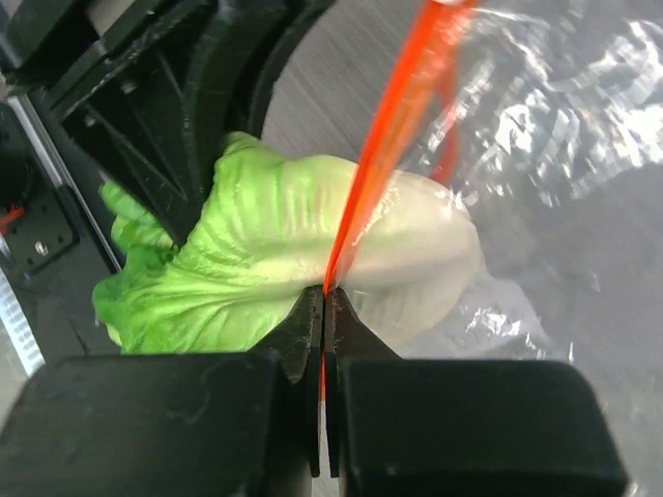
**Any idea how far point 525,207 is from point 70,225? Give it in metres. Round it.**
about 0.44 metres

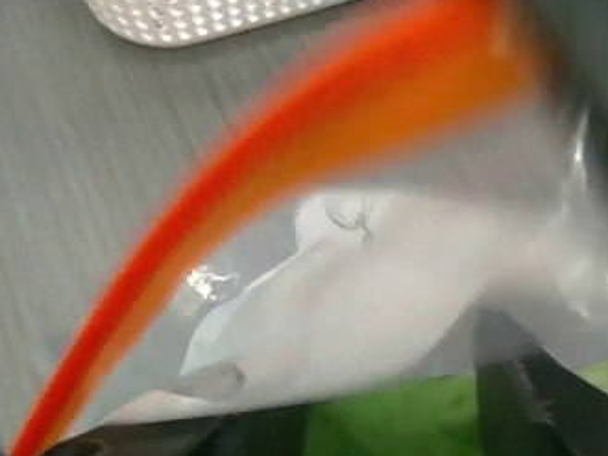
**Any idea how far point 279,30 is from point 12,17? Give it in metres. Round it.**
about 0.17 metres

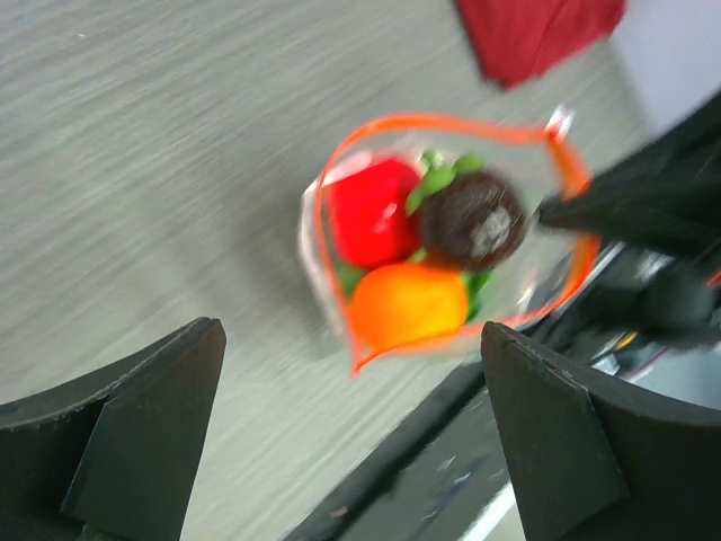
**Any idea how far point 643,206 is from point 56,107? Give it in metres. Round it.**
about 0.40 metres

